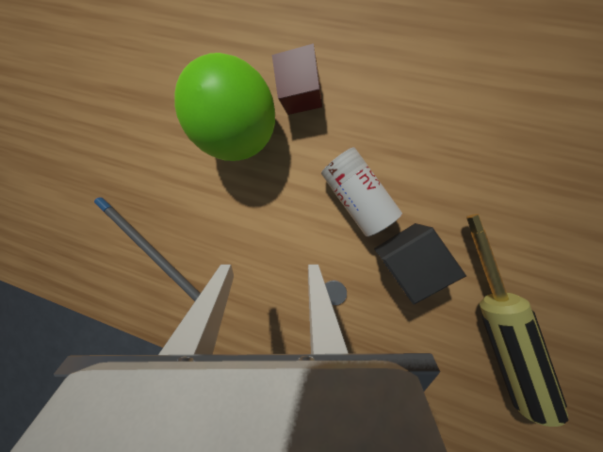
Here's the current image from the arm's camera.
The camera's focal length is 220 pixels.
The screwdriver at (518, 344) has a depth from the camera of 12 centimetres.
The coin at (335, 292) has a depth from the camera of 16 centimetres.
Pixel (174, 298) has a depth from the camera of 19 centimetres.
The cube at (298, 79) has a depth from the camera of 13 centimetres.
The ball at (224, 106) has a depth from the camera of 11 centimetres.
